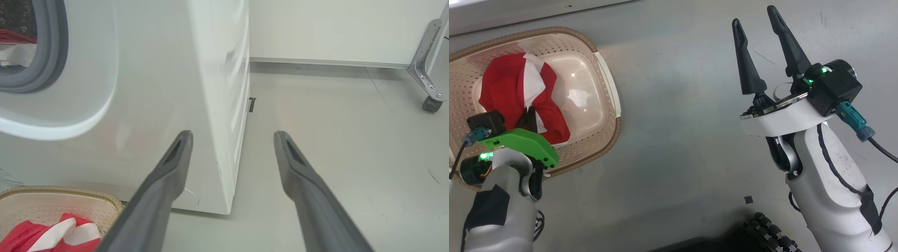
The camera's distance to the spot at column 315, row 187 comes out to 72mm.
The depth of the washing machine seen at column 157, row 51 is 177mm.
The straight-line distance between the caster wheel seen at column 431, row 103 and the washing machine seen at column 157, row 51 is 781mm.
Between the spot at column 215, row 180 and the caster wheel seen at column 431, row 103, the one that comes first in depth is the spot at column 215, row 180.
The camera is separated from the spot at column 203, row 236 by 396mm.
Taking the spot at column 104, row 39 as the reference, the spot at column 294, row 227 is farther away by 205mm.
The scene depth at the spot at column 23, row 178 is 442mm.
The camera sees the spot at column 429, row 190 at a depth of 430mm.
